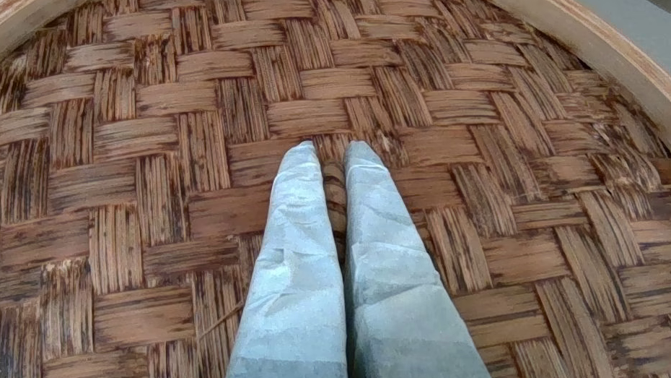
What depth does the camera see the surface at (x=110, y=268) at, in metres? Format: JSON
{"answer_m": 0.109}
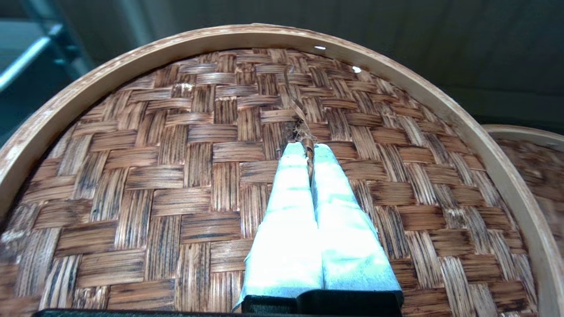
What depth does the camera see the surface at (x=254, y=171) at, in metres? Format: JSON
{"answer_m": 0.147}
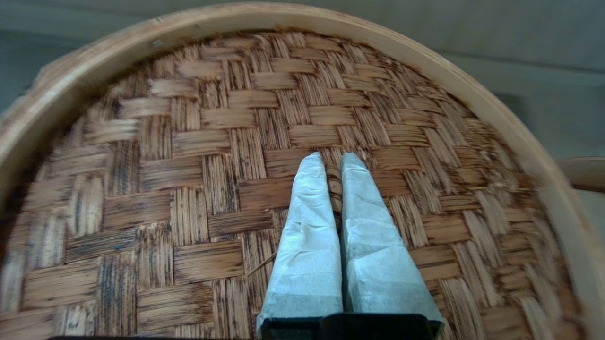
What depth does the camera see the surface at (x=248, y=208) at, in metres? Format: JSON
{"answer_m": 0.135}
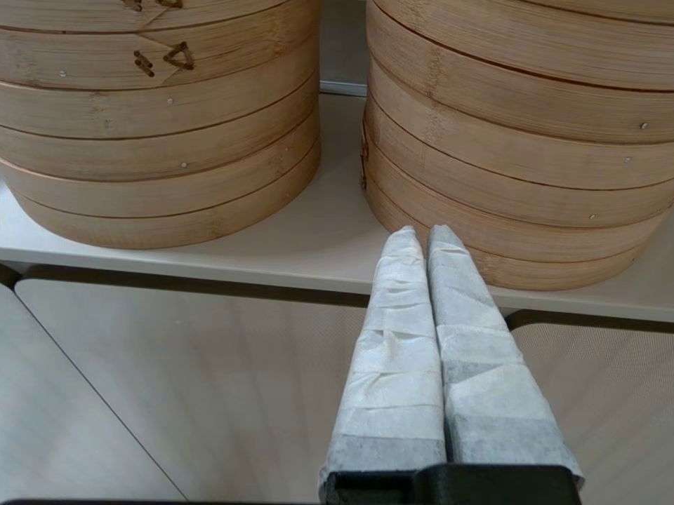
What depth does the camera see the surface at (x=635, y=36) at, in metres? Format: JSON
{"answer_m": 0.185}
